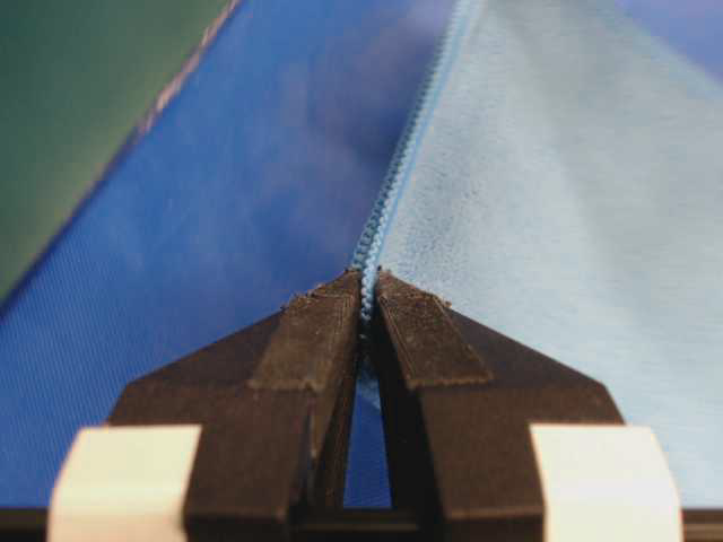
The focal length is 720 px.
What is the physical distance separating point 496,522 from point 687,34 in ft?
0.889

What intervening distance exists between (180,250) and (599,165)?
0.150 m

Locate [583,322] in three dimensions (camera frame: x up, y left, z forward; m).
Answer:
(-0.017, -0.073, 0.223)

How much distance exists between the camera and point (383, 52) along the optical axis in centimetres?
29.4

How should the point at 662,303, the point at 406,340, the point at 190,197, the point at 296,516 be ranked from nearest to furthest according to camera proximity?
the point at 296,516 < the point at 406,340 < the point at 662,303 < the point at 190,197

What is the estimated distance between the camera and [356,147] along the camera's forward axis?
0.899ft

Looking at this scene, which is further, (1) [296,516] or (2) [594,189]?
(2) [594,189]

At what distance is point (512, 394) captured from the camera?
0.299 ft

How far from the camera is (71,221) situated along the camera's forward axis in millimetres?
269

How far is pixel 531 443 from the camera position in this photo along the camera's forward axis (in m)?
0.080

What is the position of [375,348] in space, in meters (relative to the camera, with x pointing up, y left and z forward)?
(-0.017, -0.005, 0.147)

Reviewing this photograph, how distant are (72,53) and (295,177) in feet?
0.389

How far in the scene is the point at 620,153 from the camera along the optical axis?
0.808 ft

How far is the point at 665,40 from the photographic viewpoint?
0.285 meters

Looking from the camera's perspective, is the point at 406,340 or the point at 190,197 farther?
the point at 190,197

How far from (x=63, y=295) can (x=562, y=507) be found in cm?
22.3

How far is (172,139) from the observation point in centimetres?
28.2

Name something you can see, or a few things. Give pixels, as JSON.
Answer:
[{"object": "stitched hem", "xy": [389, 180]}]
